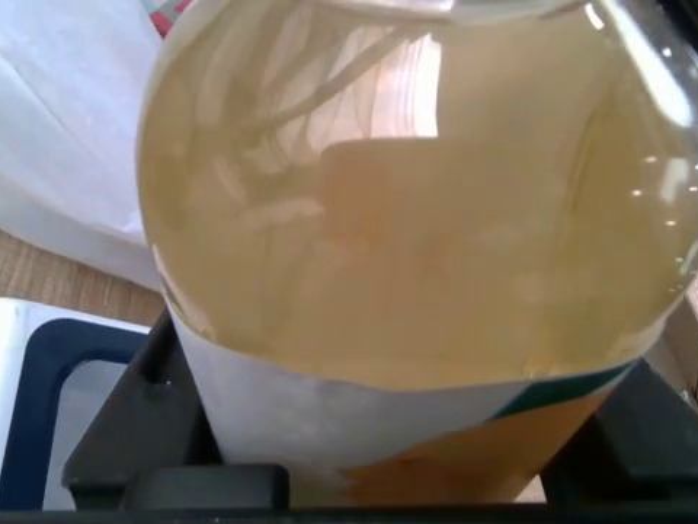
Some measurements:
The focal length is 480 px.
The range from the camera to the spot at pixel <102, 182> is 0.154 meters.
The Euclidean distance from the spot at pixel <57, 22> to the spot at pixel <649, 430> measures 0.164 meters.
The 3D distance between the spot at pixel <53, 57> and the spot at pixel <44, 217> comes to 0.062 meters.
